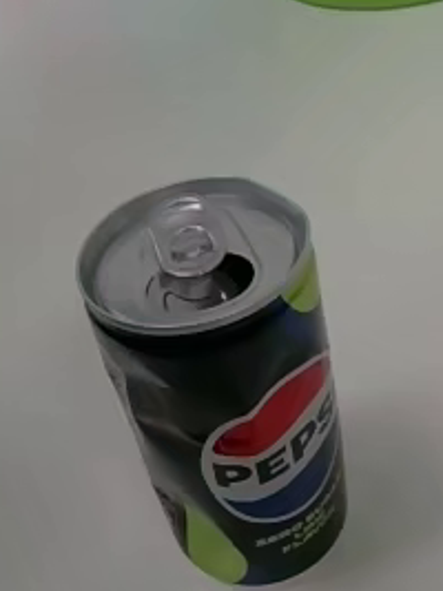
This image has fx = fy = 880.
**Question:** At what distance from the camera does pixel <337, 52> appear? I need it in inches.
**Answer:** 18.4 inches.

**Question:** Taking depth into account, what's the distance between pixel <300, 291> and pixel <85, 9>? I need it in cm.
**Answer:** 43.7 centimetres.

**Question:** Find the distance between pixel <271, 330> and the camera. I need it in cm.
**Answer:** 18.1 centimetres.

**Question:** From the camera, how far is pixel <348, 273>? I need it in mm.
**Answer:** 332 millimetres.

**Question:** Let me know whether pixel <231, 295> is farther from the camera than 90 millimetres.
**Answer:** Yes.

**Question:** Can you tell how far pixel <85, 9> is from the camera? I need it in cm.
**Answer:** 56.7 centimetres.

